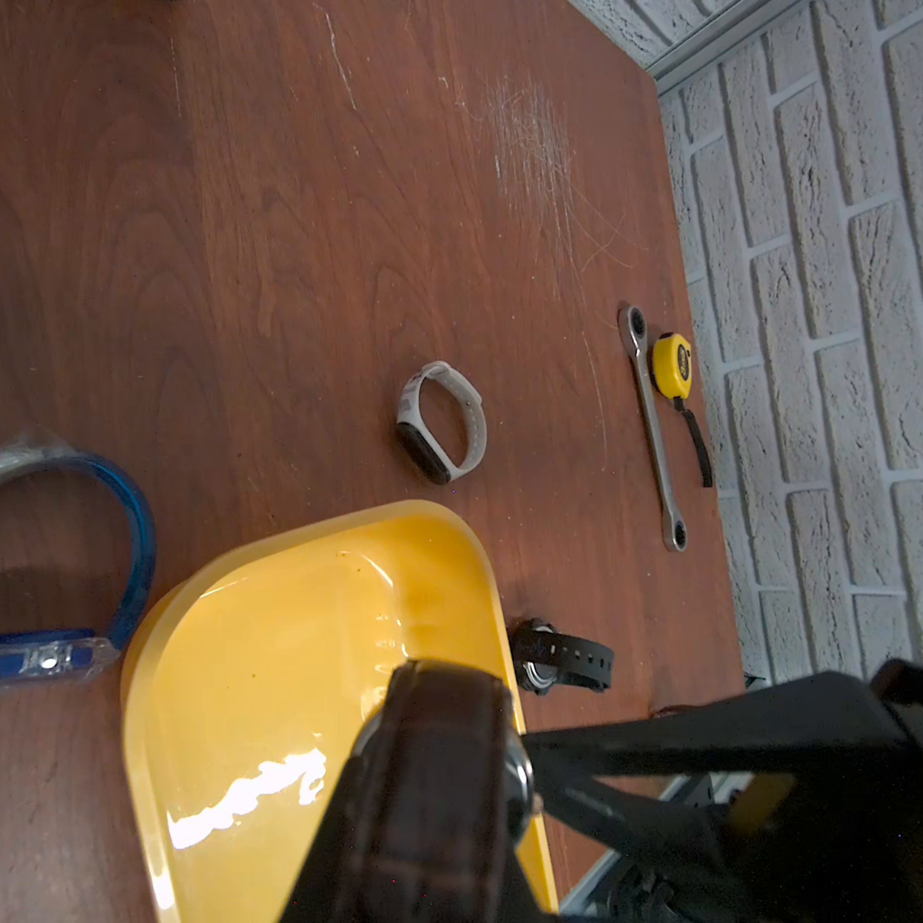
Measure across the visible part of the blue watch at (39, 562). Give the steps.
Real span ≈ 7.7 cm
Endpoints: (27, 444), (52, 679)
Span in pixels = √((52 − 27)² + (679 − 444)²) = 236 px
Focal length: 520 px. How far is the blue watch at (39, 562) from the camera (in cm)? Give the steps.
Depth = focal length × real span ÷ span in pixels = 520 × 7.7 ÷ 236 = 17.0 cm
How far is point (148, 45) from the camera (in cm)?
23.5
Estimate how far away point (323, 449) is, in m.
0.27
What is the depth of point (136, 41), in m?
0.23
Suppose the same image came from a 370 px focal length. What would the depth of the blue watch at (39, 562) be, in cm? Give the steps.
Depth = focal length × real span ÷ span in pixels = 370 × 7.7 ÷ 236 = 12.1 cm
